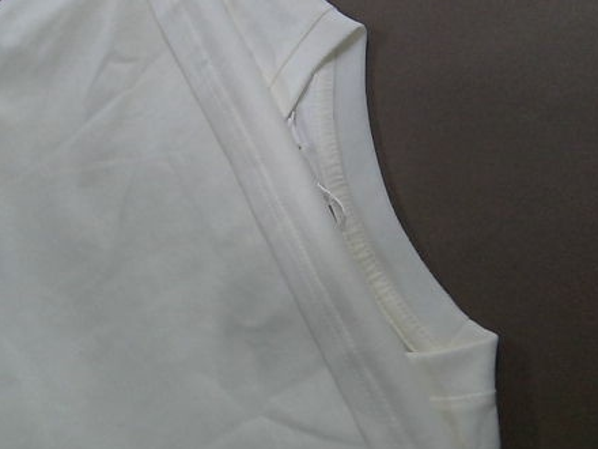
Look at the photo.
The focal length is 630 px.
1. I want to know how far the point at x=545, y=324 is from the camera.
25.9 cm
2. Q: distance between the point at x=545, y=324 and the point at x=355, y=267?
8.4 cm
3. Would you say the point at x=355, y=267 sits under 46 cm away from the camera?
yes
